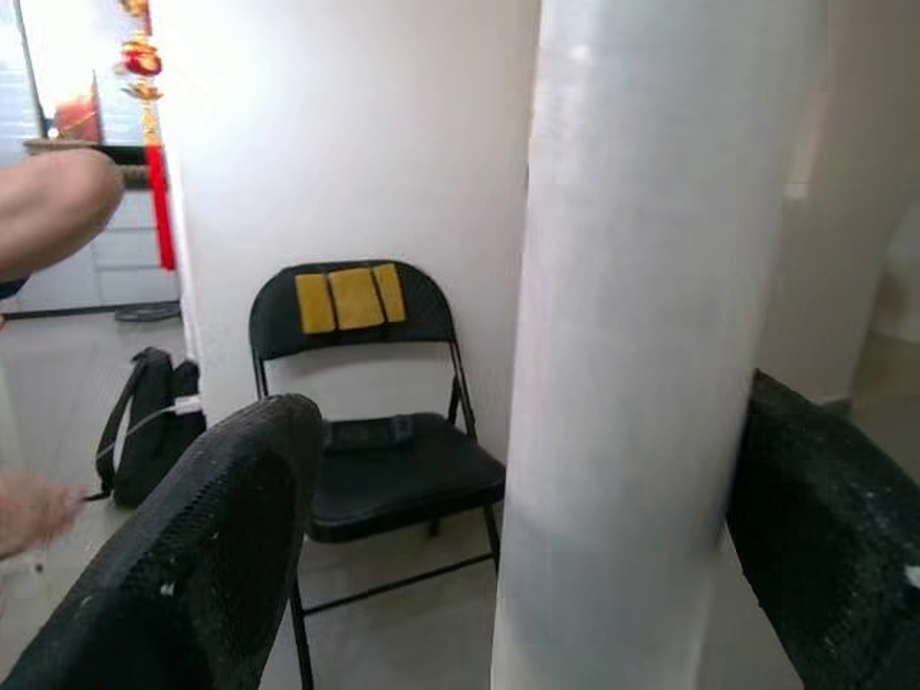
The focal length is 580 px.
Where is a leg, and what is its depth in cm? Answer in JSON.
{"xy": [647, 345], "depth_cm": 6.9}
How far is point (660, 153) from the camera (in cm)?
6.5
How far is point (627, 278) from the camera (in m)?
0.068
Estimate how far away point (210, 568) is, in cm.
6.3
